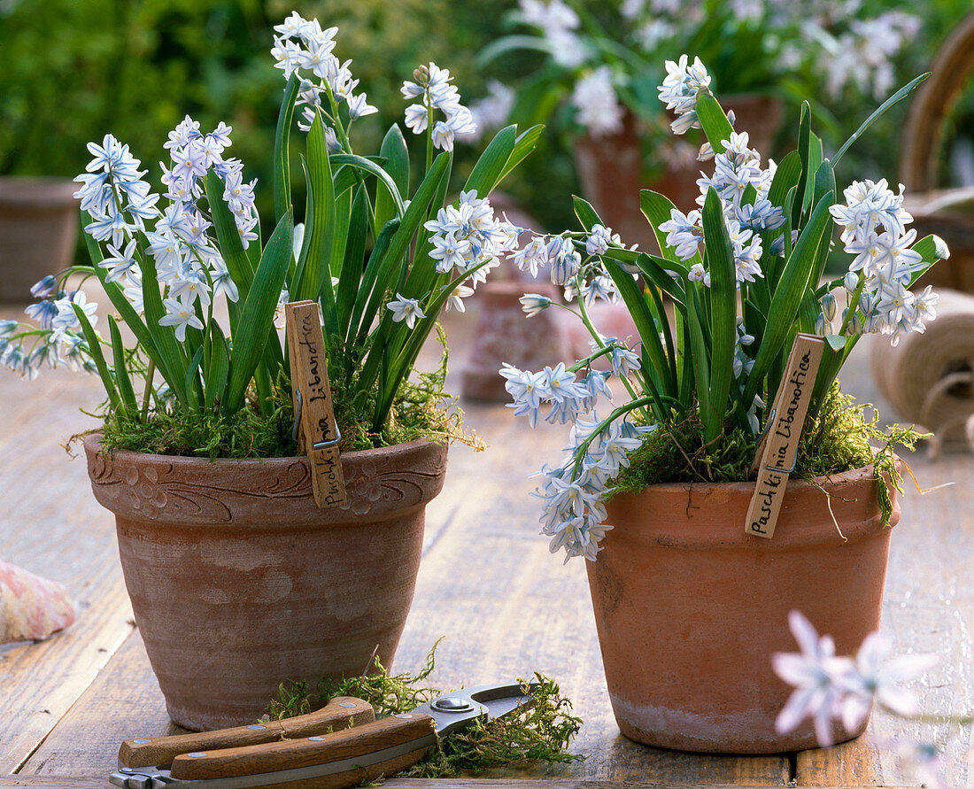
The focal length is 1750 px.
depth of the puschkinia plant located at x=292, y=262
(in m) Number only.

0.741

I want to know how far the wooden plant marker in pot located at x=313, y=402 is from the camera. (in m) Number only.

0.698

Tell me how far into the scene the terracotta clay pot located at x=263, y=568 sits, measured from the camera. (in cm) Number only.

71.3

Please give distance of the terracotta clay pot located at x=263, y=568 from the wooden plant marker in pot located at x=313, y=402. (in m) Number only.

0.073

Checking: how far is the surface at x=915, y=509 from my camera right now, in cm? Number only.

107.0

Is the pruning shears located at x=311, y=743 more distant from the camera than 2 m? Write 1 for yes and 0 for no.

0

